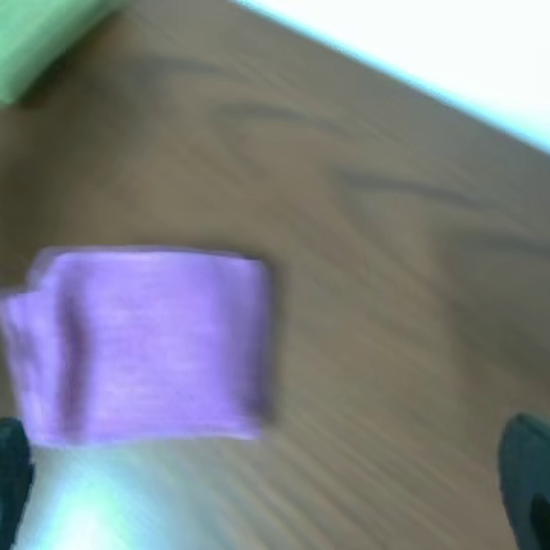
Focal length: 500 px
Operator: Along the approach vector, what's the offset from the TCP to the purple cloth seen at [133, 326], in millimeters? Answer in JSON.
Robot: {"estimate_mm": 197}
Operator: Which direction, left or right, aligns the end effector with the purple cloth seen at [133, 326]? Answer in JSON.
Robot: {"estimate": "left"}
